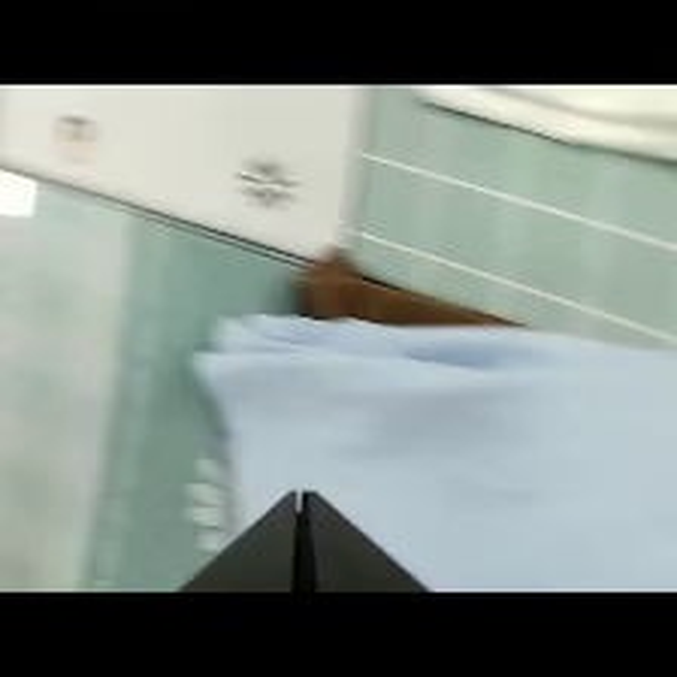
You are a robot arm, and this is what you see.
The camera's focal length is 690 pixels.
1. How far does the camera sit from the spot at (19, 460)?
54.3cm.
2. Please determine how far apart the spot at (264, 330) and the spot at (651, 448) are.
25.9cm.
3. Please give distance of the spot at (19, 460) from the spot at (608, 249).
45.3cm.
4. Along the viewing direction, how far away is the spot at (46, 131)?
53.0cm.
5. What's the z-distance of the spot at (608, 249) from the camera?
44.7cm.
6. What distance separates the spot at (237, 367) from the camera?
48.0cm.
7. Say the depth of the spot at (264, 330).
48.4cm.
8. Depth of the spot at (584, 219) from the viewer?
45.0cm.
